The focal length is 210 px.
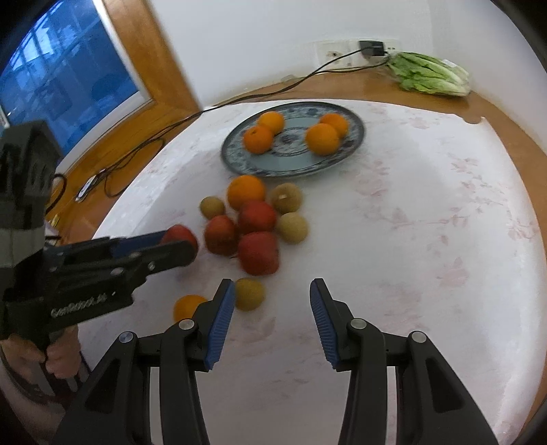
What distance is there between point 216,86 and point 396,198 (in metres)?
0.486

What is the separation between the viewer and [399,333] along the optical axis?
107mm

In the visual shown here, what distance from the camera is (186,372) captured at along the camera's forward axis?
0.168 feet

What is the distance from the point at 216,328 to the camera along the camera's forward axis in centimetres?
8.0

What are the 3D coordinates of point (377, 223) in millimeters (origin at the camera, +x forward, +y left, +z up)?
(156, -84, 5)

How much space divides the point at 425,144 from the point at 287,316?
0.799 ft

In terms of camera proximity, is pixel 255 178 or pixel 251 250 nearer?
pixel 251 250

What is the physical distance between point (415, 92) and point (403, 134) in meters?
0.212

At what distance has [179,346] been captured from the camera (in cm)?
6.2

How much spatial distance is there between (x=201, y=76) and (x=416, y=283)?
561 mm

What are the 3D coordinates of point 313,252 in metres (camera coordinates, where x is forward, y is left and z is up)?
(0.158, -0.030, -0.017)

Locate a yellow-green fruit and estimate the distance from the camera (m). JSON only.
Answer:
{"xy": [250, 293], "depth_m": 0.133}

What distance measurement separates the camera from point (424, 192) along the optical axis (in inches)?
6.20

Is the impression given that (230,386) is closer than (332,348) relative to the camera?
No

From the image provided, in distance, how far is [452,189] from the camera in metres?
0.149

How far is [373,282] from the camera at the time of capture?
133 mm

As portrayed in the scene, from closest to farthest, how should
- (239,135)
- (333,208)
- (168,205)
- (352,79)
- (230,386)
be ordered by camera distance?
(230,386) < (333,208) < (168,205) < (239,135) < (352,79)

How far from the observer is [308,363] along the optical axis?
0.375 feet
